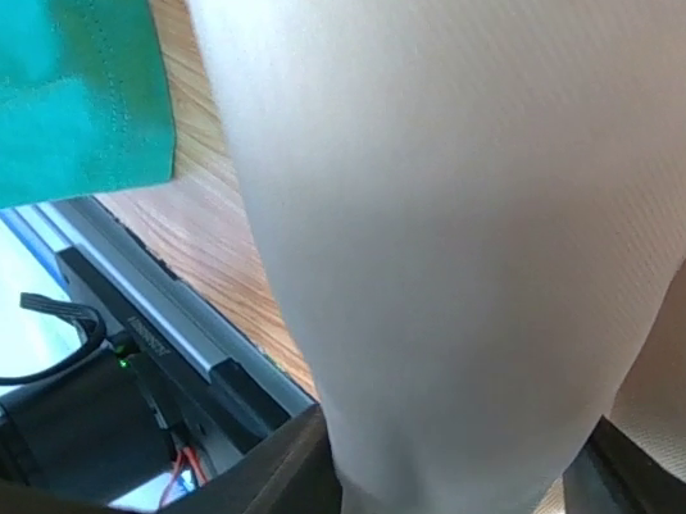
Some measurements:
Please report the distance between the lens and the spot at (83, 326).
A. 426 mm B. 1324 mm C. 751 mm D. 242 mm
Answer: A
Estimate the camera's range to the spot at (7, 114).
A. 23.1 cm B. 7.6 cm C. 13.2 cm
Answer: A
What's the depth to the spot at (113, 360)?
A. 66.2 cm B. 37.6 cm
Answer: B
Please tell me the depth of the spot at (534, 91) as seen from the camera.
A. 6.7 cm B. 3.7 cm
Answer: A
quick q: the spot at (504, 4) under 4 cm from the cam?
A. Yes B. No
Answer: B
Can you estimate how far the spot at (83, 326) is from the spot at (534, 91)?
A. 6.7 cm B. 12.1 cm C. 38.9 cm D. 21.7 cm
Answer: C
